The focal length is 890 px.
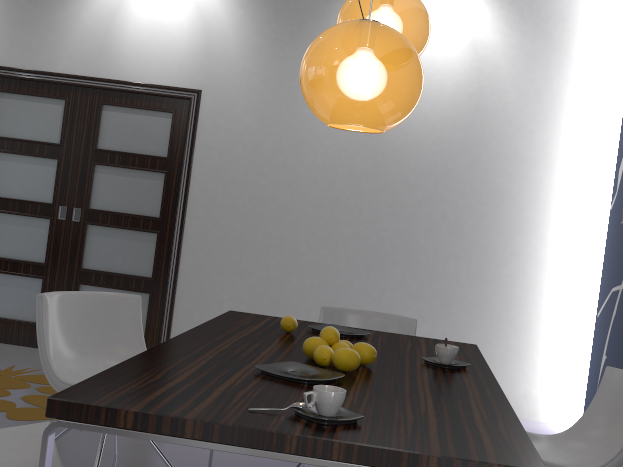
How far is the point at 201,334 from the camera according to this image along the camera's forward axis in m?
3.23

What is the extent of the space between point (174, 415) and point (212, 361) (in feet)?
2.36

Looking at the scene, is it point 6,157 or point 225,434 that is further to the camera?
point 6,157

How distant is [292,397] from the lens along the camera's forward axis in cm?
234

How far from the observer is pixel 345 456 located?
6.40 ft

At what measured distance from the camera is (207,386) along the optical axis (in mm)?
2346

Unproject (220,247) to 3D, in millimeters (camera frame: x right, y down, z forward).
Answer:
(-666, 102, 6527)

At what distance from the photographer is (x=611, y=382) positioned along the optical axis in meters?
3.56

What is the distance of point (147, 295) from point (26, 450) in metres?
4.02

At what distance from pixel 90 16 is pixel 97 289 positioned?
203 cm

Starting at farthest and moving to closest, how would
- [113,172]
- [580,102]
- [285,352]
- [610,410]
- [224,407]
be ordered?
1. [113,172]
2. [580,102]
3. [610,410]
4. [285,352]
5. [224,407]

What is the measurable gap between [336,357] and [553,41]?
13.8ft

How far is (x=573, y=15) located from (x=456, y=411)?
180 inches

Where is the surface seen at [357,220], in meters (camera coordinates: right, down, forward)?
(0.33, -0.09, 6.42)

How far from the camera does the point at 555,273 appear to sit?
6.27m

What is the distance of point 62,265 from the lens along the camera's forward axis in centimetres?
668

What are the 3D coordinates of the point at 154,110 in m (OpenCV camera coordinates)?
(-1.16, -0.91, 6.59)

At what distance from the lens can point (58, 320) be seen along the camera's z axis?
374cm

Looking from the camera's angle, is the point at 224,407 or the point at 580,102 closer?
the point at 224,407

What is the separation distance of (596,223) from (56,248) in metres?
3.95

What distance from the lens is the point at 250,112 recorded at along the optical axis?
6495 mm

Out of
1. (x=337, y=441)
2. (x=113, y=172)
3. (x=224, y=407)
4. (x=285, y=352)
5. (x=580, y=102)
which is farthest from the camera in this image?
(x=113, y=172)

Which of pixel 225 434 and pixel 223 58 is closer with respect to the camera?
pixel 225 434
